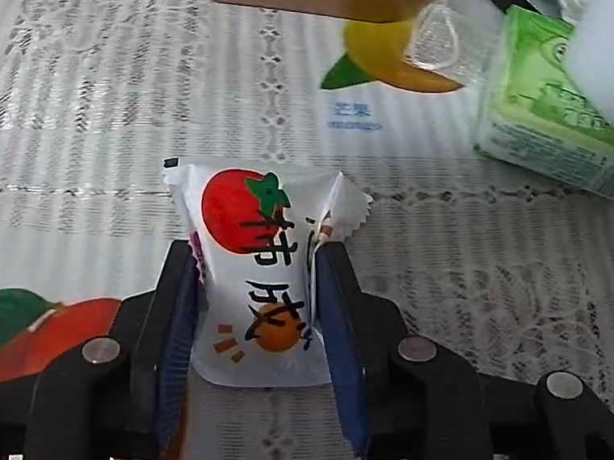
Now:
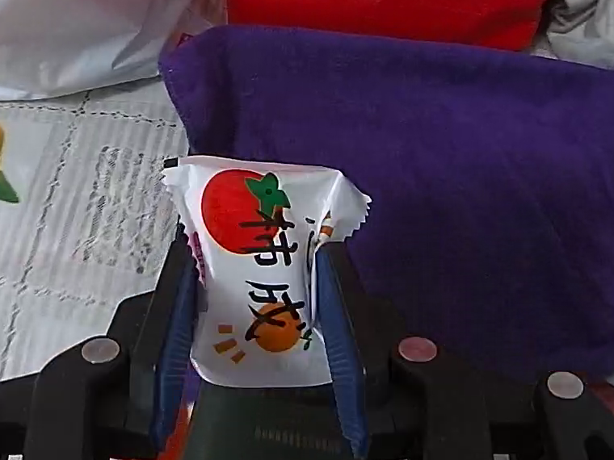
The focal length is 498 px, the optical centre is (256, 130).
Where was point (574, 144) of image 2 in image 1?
out of view
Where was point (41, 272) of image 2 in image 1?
out of view
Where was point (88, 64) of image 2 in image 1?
out of view
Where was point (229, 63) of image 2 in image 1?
out of view
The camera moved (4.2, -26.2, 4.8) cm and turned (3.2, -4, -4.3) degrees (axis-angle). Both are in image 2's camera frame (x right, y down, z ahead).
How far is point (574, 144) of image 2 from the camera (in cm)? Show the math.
Match in image 1: out of view, so can't triangulate
Estimated depth ≈ 30.0 cm
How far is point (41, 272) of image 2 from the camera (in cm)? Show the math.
Match in image 1: out of view, so can't triangulate
Estimated depth ≈ 24.5 cm
